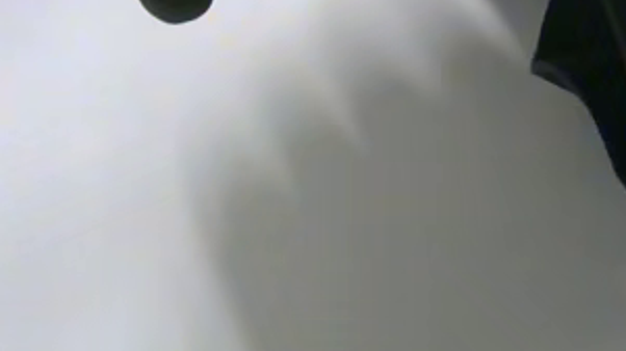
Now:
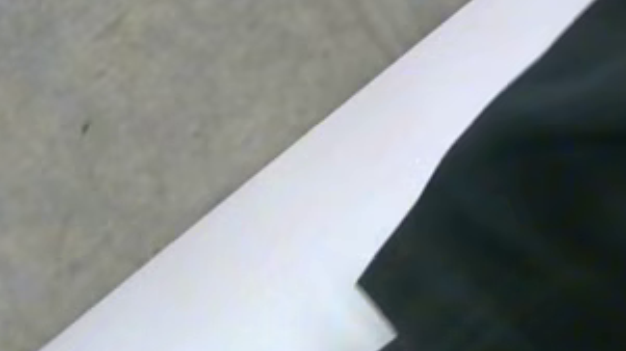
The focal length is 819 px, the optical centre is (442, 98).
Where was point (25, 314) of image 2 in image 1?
out of view
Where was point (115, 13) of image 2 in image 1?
out of view
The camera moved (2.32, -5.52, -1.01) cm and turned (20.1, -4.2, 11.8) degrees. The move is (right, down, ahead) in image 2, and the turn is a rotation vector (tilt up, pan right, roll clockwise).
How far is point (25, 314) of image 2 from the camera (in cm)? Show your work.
Match in image 1: out of view, so can't triangulate
Depth by eye: about 54.7 cm
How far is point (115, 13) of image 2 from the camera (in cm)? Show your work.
Match in image 1: out of view, so can't triangulate
Depth by eye: about 54.6 cm
